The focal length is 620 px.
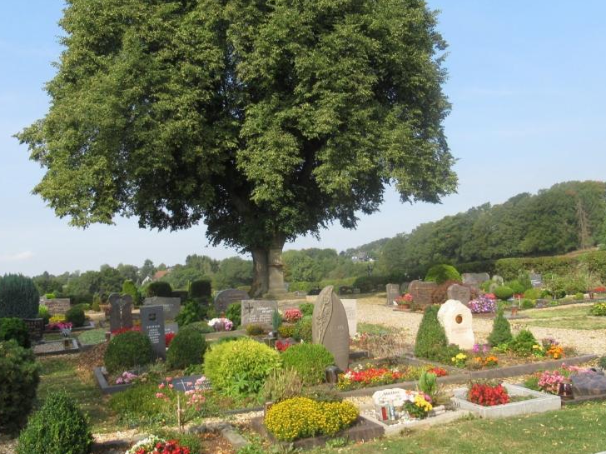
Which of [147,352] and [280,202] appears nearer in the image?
[147,352]

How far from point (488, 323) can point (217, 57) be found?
1362cm

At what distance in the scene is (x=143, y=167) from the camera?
913 inches

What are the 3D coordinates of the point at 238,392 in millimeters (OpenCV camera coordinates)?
(-1107, 2837, 10790)

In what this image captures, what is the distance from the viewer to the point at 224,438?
851 centimetres

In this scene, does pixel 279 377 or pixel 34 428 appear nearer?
pixel 34 428

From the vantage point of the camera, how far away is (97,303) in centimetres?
3860

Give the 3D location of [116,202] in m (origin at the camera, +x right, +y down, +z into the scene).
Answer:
(-7.42, -1.00, 24.71)

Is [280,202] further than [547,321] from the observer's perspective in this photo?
Yes

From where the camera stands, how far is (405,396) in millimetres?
9351

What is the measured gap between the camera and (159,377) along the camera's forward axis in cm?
1276

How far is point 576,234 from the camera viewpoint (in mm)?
74240

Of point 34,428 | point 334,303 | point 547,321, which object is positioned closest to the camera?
point 34,428

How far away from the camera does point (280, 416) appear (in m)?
8.03

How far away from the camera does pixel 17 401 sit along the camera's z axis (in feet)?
29.5

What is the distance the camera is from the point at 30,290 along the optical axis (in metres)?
24.8

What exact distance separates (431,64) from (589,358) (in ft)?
53.0

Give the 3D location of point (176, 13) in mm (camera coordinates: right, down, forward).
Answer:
(-5102, -8622, 24975)

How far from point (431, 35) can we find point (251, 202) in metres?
10.9

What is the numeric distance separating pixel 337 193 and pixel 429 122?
207 inches

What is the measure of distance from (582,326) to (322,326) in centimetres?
1030

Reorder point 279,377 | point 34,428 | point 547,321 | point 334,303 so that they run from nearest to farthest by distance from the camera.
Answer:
point 34,428
point 279,377
point 334,303
point 547,321

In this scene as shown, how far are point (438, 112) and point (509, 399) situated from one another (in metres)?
19.4
